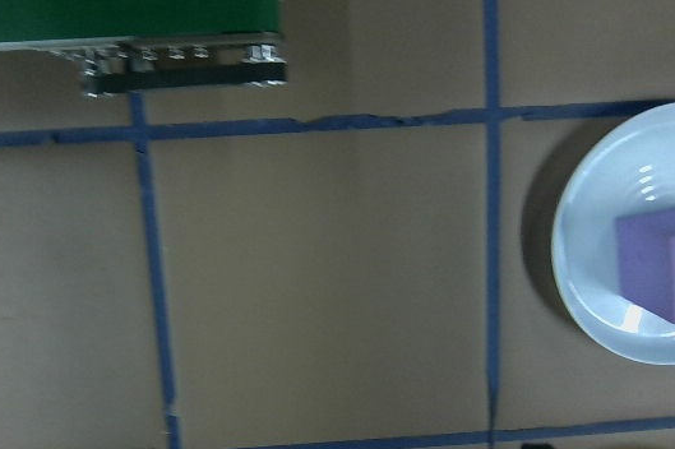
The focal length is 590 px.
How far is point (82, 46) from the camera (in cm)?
32.0
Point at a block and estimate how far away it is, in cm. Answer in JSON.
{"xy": [659, 239], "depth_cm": 38.9}
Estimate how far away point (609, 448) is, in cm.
46.0
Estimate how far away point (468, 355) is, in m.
0.440
